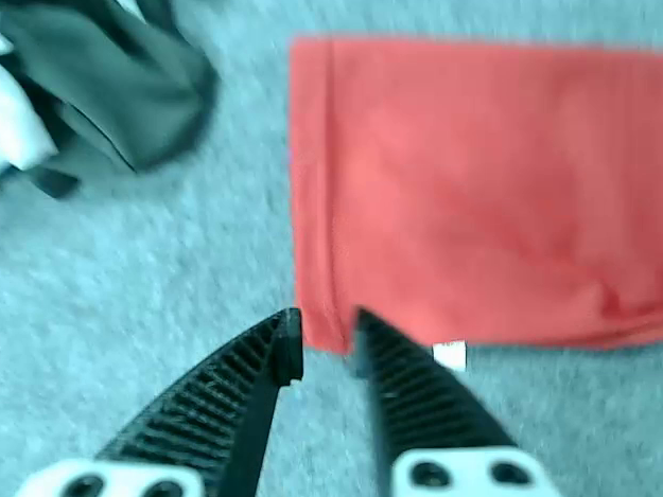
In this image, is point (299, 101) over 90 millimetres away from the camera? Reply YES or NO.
YES
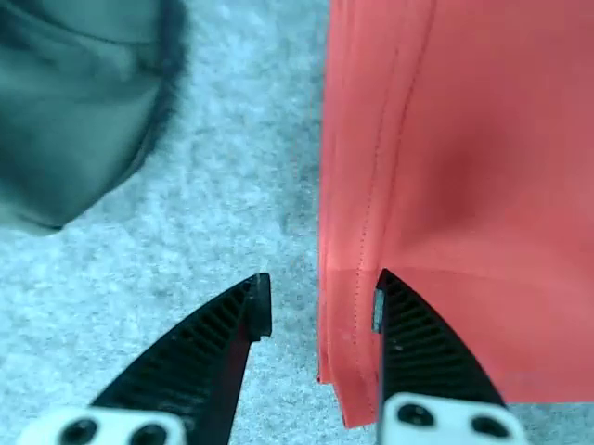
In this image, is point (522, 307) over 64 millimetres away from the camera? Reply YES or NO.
YES
